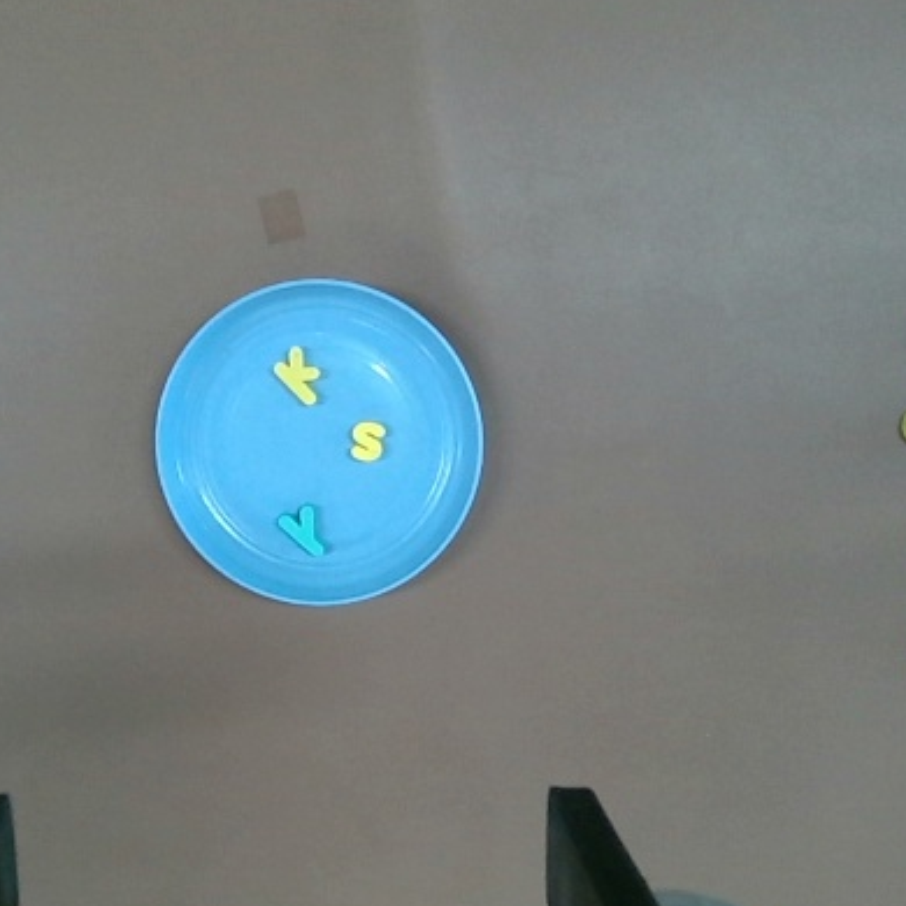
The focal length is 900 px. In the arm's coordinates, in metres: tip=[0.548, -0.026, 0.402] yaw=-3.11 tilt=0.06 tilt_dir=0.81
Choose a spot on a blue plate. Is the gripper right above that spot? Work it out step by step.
Blue plate: pixel (321, 482)
Going straight down, the gripper lands at: (352, 484)
Offset right in the picture ≈ -0.019 m
Offset up in the picture ≈ 0.003 m
Picture right, in the arm's axes = (cos(yaw), sin(yaw)) = (cos(-3.11), sin(-3.11)) = (-1.000, -0.032)
Picture up, in the arm's axes = (-sin(yaw), cos(yaw)) = (0.032, -1.000)
Move = offset right × picture right + offset up × picture up = -0.019 × (-1.000, -0.032) + 0.003 × (0.032, -1.000) = (0.019, -0.002) m
Goal = tip + move = (0.548, -0.026) + (0.019, -0.002) = (0.567, -0.028) m
Distance to move = √(0.019² + (-0.002)²) = 0.019 m
Lined up (within 0.02 m)? 0.019 < 0.02, so yes
